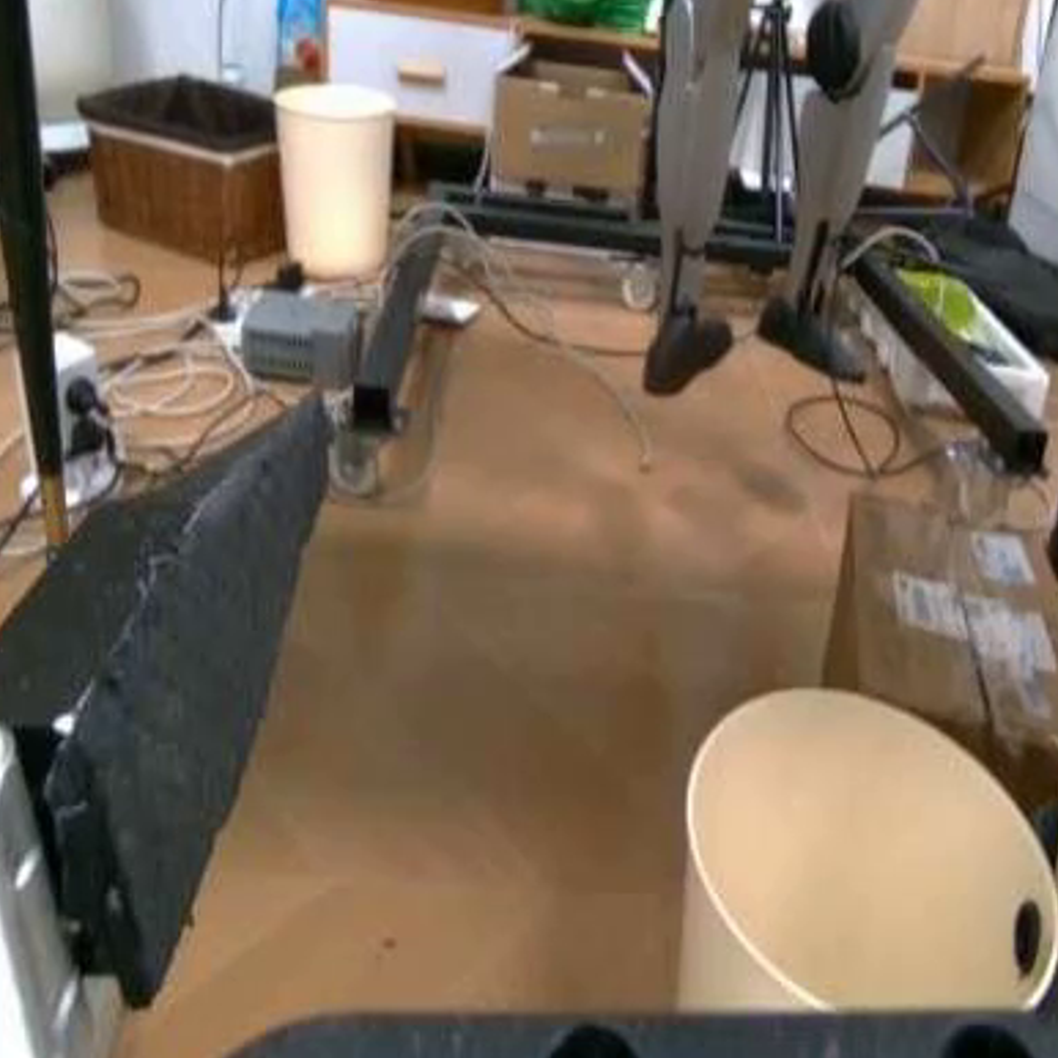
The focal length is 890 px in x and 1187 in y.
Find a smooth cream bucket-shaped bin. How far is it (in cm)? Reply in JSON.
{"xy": [333, 124], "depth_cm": 176.4}
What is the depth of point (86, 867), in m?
0.07
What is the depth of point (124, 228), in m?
1.97
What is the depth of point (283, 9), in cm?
234.3
